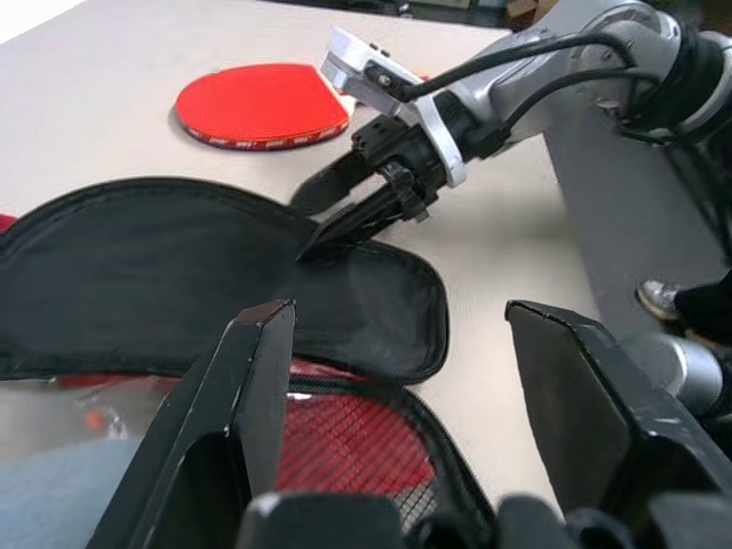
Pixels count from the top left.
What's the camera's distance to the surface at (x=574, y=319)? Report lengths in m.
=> 0.082
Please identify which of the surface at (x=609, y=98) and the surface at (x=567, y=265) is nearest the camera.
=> surface at (x=609, y=98)
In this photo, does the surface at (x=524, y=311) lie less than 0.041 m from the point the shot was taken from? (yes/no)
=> no
